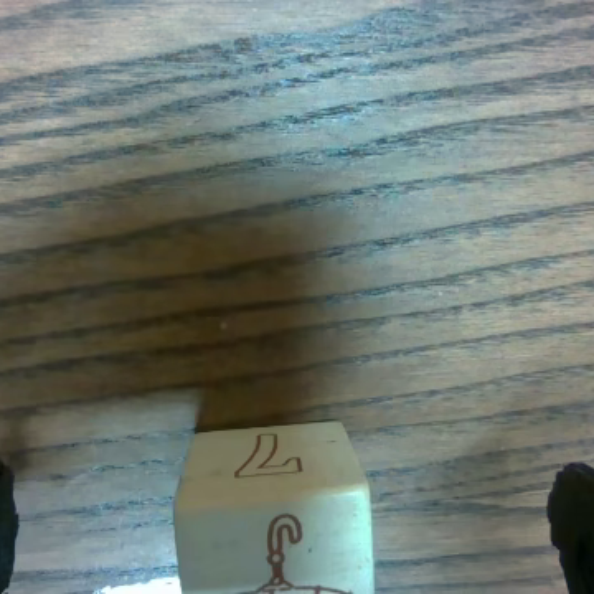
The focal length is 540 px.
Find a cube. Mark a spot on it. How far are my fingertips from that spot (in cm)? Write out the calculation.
Where the fingertips would meet: at (294, 490), depth: about 9.5 cm
Cube: at (273, 497), depth: about 8.1 cm
Forward = object depth - fingertip depth = 8.1 - 9.5 = -1.4 cm
Right of the fingertips: about -0.3 cm
Down from the fingertips: about -0.4 cm
Distance = sqrt(forward^2 + right^2 + down^2) = sqrt((-1.4)^2 + (-0.3)^2 + (-0.4)^2) = 1.5 cm
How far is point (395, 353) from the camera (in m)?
0.110
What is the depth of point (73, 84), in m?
0.098
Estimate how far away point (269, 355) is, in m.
0.108
